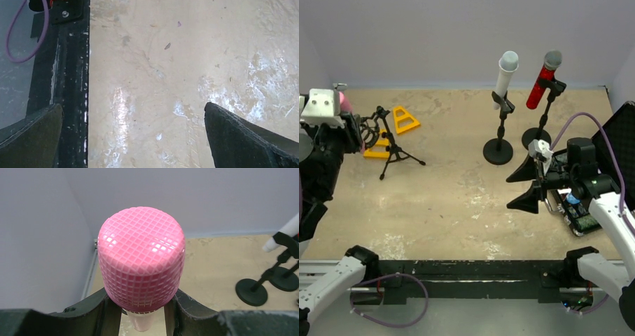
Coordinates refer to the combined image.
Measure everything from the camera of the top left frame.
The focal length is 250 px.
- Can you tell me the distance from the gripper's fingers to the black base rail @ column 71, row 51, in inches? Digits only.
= 13.7
